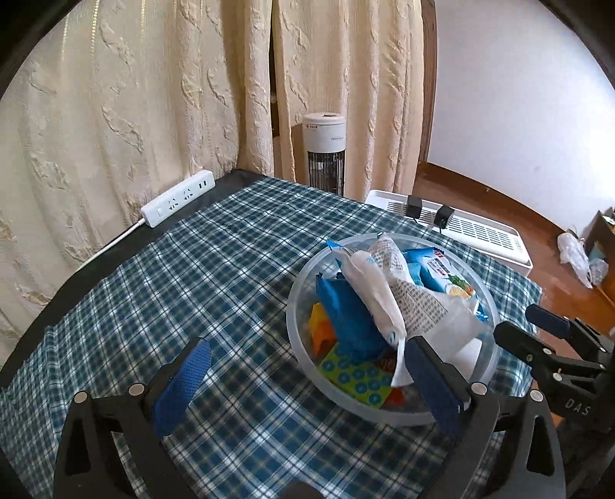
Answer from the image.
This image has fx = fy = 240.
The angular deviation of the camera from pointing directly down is 49 degrees.
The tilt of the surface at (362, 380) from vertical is 77 degrees.
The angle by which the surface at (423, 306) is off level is 32 degrees.
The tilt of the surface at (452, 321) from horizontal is 26 degrees.
